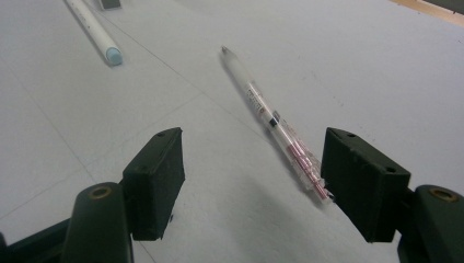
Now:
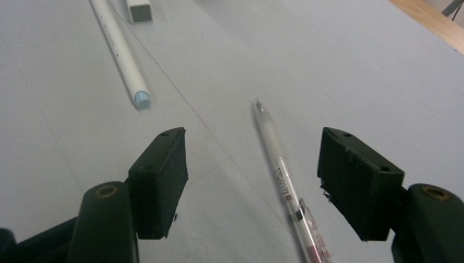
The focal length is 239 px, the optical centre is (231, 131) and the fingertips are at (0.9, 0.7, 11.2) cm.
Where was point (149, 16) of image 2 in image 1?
[118, 2]
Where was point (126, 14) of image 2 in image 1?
[97, 4]
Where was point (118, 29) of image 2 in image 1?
[89, 11]
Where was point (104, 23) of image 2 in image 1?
[75, 7]
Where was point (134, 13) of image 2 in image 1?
[103, 1]
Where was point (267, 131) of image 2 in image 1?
[235, 66]
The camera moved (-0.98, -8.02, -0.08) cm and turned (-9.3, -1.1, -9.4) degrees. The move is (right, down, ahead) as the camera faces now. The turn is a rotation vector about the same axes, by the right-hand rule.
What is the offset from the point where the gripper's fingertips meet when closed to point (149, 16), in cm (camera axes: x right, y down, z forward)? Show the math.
In image 1: (118, 2)
Lens distortion: small
Corrected for the turn = (118, 2) rotated by (9.3, 1.1, 9.4) degrees = (139, -71)
Disparity in y = -71 - 16 = -87 px
Pixels from centre = -71 - 131 = -202 px
Depth = (focal length * move down - pixels from centre * move ahead) / disparity = (239 * (-8.02) - (-202) * (-0.08)) / (-87) = (-1916.78 - 16.16) / (-87) = -1932.94 / (-87) = 22.2 cm
Right of the camera = (x - centre x) * depth / focal length = (149 - 231) * 22.2 / 239 = -7.6 cm
Down from the camera = (y - centre y) * depth / focal length = (16 - 131) * 22.2 / 239 = -10.7 cm
From the fingertips = (right, down, depth) - fingertips = (-7.6, -10.7, 22.2) - (0.9, 0.7, 11.2) = (-8.5, -11.4, 11.0) cm
If I closed now, would that point be between the fingertips? no
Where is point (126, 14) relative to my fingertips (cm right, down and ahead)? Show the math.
In image 1: (97, 4)
Lens distortion: small
Corrected for the turn = (97, 4) rotated by (9.3, 1.1, 9.4) degrees = (116, -72)
Disparity in y = -72 - 14 = -86 px
Pixels from centre = -72 - 131 = -203 px
Depth = (focal length * move down - pixels from centre * move ahead) / disparity = (239 * (-8.02) - (-203) * (-0.08)) / (-86) = (-1916.78 - 16.24) / (-86) = -1933.02 / (-86) = 22.5 cm
Right of the camera: about -10.1 cm
Down from the camera: about -11.1 cm
From the fingertips = (right, down, depth) - fingertips = (-10.1, -11.1, 22.5) - (0.9, 0.7, 11.2) = (-11.0, -11.8, 11.3) cm
If I closed now, would that point be between the fingertips? no
